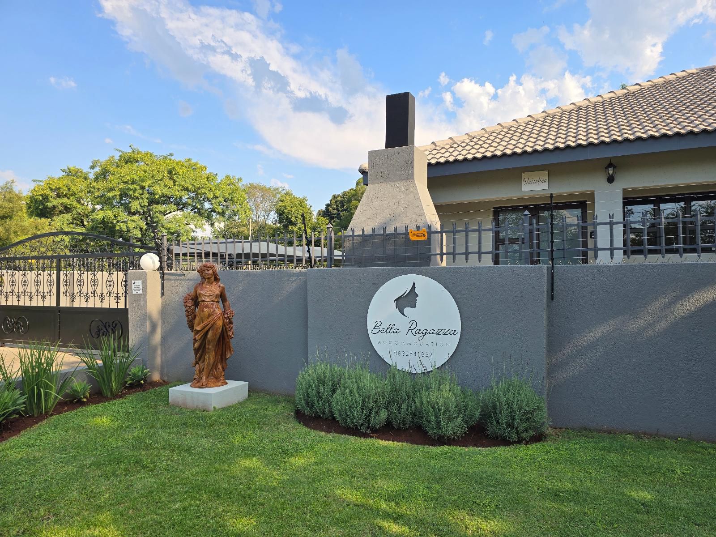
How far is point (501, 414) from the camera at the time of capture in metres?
4.81

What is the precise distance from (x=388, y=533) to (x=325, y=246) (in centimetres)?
468

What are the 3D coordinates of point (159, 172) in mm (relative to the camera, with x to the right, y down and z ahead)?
(-11352, -5478, 25922)

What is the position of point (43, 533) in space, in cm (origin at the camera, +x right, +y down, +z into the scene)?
(-223, 188, 322)

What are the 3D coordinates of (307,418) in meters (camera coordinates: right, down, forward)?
(-0.63, 1.87, 5.65)

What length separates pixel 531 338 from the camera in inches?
206

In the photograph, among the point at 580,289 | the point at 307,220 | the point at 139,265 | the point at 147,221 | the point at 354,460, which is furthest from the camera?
the point at 307,220

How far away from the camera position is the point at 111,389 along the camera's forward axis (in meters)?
6.78

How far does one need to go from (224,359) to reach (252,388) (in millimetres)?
999

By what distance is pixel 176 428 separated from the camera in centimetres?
528

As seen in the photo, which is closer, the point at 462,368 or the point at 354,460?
the point at 354,460

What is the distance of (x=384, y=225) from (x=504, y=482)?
4.04 metres

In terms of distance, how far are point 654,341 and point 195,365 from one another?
573 cm

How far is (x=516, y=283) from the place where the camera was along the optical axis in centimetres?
535

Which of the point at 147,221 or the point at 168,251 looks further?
the point at 147,221

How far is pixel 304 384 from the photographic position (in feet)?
18.7

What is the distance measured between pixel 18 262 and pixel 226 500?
1041 cm

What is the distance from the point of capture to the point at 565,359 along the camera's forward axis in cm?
536

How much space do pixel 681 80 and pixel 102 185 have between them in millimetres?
26961

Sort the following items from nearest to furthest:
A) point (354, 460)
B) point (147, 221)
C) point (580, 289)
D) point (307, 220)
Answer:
point (354, 460) → point (580, 289) → point (147, 221) → point (307, 220)

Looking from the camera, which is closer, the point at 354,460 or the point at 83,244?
the point at 354,460

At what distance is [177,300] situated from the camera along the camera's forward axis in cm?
790

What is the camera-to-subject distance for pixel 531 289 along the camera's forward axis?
17.3ft
